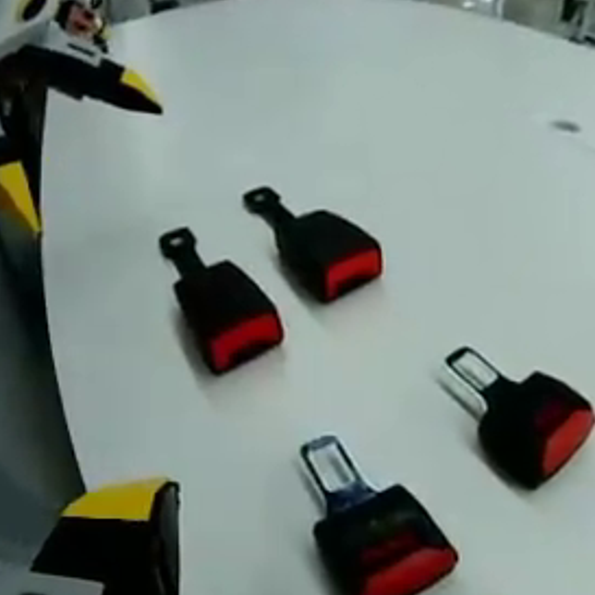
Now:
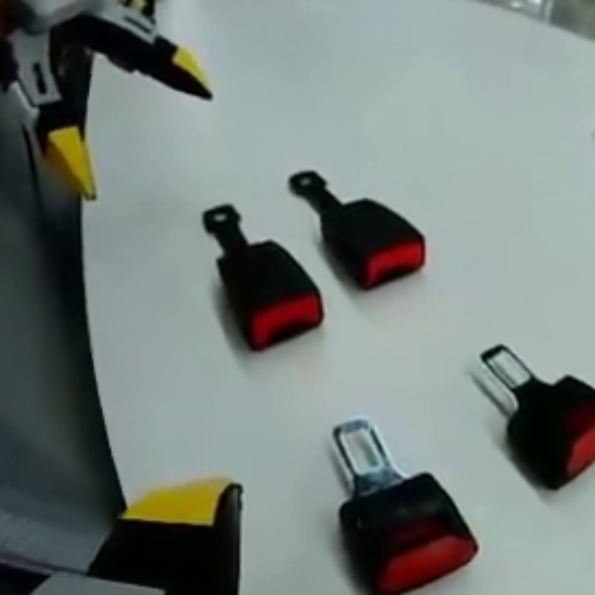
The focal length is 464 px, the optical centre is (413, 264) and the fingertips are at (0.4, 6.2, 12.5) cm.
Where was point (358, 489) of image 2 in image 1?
[331, 506]
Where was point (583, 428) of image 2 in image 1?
[556, 424]
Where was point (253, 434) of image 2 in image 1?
[221, 460]
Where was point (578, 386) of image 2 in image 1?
[548, 382]
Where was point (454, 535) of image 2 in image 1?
[431, 546]
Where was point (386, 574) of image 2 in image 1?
[367, 591]
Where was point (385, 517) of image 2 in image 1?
[359, 532]
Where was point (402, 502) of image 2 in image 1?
[374, 515]
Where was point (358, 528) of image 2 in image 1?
[334, 547]
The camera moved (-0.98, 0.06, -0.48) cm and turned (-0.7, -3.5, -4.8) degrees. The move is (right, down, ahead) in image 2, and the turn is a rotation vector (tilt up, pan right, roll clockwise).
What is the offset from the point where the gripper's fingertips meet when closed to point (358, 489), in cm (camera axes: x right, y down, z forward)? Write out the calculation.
Match in image 1: (331, 506)
Lens distortion: too large to triangulate
Depth ≈ 20.1 cm
Right of the camera ≈ -2.6 cm
Down from the camera ≈ 10.7 cm
From the fingertips = (right, down, depth) - fingertips = (-2.6, 10.7, 20.1) - (0.4, 6.2, 12.5) = (-3.0, 4.5, 7.6) cm
Between the fingers? no
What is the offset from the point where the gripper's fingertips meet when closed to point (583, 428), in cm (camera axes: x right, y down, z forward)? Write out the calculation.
Match in image 1: (556, 424)
Lens distortion: too large to triangulate
Depth ≈ 21.3 cm
Right of the camera ≈ 8.5 cm
Down from the camera ≈ 8.2 cm
From the fingertips = (right, down, depth) - fingertips = (8.5, 8.2, 21.3) - (0.4, 6.2, 12.5) = (8.1, 2.0, 8.8) cm
Between the fingers? no
